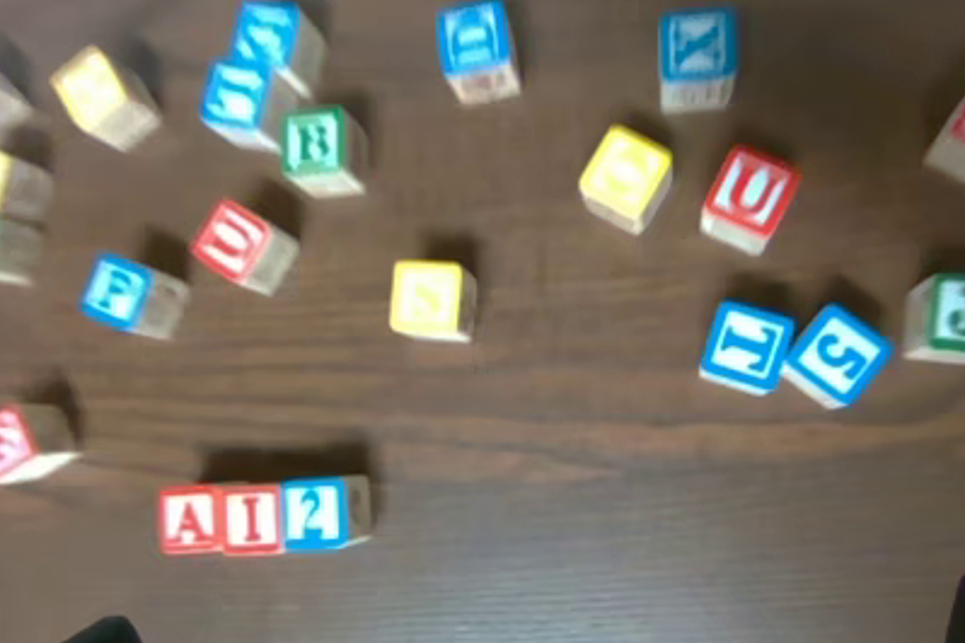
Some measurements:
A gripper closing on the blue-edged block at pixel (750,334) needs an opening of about 30 millimetres.
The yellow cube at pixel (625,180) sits 329 millimetres from the camera.
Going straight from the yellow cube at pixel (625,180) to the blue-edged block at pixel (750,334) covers 83 millimetres.
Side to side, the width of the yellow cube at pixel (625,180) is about 34 millimetres.
